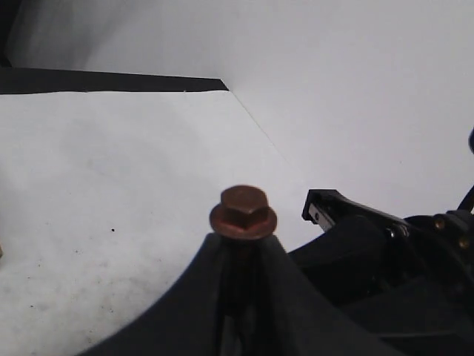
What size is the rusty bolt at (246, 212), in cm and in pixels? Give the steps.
Physical size ~ 1.8 cm
Edge pixels: (211, 212), (274, 212)
Size in the image = 274 - 211 = 63 px
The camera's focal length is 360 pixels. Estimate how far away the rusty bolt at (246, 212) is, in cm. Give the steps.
Depth = focal length * physical size / size in the image = 360 * 1.8 / 63 = 10.3 cm
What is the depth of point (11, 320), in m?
0.31
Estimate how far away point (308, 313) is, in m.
0.07
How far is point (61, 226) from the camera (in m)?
0.40
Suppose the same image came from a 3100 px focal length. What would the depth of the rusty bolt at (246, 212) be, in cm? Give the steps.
Depth = focal length * physical size / size in the image = 3100 * 1.8 / 63 = 88.6 cm
